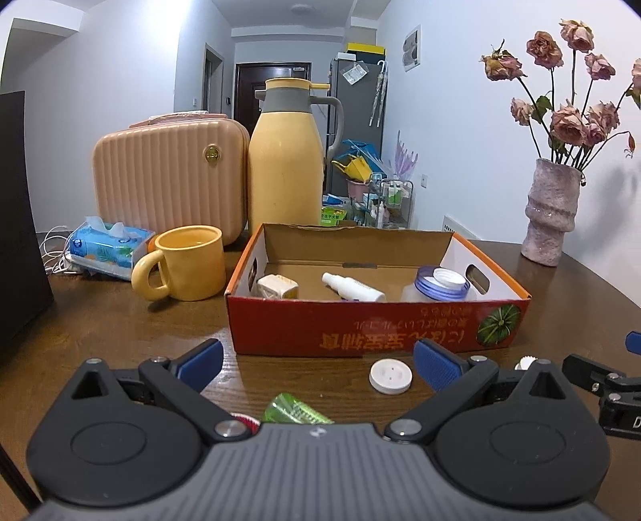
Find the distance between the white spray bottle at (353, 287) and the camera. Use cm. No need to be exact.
38cm
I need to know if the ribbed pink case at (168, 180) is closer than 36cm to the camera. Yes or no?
No
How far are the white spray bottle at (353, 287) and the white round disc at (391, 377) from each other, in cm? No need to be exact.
14cm
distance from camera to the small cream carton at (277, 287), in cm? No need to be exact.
34cm
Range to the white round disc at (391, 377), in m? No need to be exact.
0.26m
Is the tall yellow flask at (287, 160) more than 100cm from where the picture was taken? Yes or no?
No
